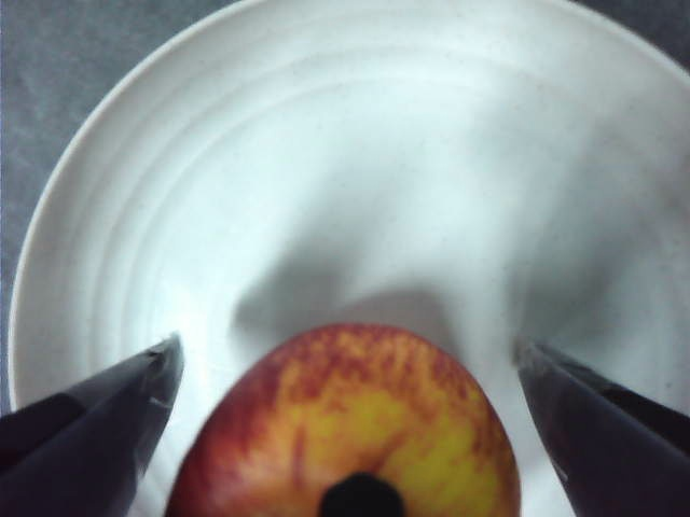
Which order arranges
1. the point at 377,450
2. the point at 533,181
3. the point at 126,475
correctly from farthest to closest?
the point at 533,181 > the point at 126,475 > the point at 377,450

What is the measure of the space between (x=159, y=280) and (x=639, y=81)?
136mm

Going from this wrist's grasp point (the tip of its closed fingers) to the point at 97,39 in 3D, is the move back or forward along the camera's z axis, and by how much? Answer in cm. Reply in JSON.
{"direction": "forward", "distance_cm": 2.1}

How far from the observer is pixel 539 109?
0.391ft

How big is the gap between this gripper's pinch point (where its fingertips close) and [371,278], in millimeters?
21

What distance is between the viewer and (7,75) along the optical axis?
0.161 metres

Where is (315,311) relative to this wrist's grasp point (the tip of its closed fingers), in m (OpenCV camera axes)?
(-0.011, -0.010, 0.008)

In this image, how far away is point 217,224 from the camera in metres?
0.145

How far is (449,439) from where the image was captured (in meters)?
0.081

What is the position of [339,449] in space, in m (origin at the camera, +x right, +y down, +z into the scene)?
(-0.002, 0.031, 0.078)

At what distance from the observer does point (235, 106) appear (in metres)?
0.132

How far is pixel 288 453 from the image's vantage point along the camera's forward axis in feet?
0.255

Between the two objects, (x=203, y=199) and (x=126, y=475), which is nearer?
(x=126, y=475)

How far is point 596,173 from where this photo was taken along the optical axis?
12.0cm

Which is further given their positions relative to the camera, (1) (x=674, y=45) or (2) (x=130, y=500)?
(1) (x=674, y=45)

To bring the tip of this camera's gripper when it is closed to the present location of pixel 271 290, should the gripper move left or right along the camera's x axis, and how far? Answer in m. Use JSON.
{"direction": "left", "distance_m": 0.024}

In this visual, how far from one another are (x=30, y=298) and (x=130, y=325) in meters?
0.027

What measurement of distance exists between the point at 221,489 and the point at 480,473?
0.139 feet

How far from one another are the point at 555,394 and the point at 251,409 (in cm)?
7.2

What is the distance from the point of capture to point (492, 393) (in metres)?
0.137

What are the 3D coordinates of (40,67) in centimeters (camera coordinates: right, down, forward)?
(-10.2, -6.2, 15.8)

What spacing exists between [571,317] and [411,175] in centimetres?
5.8

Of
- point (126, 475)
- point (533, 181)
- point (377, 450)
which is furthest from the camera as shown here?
point (533, 181)

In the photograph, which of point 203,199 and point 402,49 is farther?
point 203,199

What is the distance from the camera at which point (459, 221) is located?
0.135 meters

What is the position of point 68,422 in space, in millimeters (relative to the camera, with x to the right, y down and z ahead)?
(-50, 29, 85)
